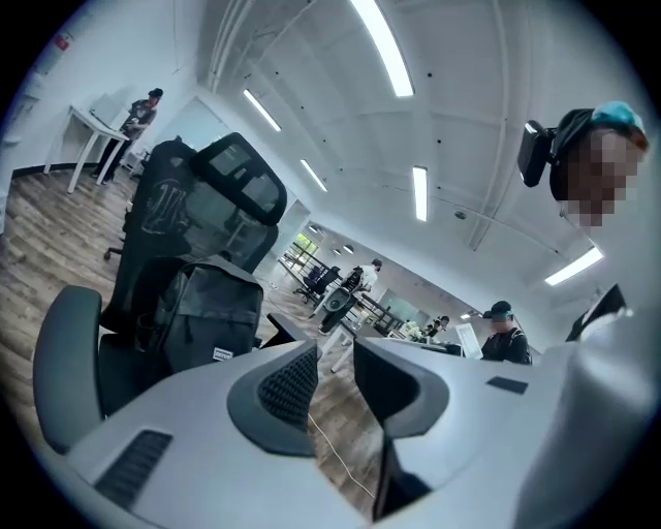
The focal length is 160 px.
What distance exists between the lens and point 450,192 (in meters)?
2.621

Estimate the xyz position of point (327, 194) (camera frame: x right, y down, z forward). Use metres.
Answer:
(-0.175, -2.504, 5.392)

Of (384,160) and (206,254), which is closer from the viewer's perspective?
(206,254)

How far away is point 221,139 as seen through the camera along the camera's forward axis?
0.283 m

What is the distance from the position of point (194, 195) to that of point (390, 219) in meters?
4.459

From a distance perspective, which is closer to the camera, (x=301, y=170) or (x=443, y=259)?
(x=443, y=259)

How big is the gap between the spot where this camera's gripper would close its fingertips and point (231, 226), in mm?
549

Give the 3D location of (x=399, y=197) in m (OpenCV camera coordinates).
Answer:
(1.767, -1.751, 3.791)

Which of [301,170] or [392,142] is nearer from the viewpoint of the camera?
[392,142]

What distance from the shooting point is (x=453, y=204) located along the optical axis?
2.692 metres

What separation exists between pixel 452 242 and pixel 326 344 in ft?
12.698

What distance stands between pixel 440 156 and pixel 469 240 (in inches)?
80.61

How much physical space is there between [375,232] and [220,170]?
13.869 feet

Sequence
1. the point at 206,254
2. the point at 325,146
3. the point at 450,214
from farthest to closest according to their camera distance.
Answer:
1. the point at 325,146
2. the point at 450,214
3. the point at 206,254

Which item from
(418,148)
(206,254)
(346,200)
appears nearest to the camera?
(206,254)

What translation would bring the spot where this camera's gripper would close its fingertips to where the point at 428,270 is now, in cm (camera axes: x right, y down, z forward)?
(229.1, 10.9, 331.2)

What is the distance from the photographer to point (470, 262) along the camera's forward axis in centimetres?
301.3

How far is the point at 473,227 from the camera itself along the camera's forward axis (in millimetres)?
2659

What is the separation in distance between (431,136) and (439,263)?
272.4 centimetres

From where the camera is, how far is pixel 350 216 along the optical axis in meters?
4.755

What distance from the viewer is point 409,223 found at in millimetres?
3903

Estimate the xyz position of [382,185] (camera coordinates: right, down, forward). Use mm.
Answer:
(1357, -2127, 3880)

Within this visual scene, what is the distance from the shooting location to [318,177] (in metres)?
4.113

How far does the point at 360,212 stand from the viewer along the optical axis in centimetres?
463.1

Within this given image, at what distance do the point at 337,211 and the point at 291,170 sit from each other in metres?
2.082

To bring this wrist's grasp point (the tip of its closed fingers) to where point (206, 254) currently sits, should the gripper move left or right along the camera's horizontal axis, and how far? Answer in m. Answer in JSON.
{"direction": "left", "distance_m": 0.423}

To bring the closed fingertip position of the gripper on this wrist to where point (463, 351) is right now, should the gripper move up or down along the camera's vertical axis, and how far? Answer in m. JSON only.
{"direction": "down", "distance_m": 0.080}
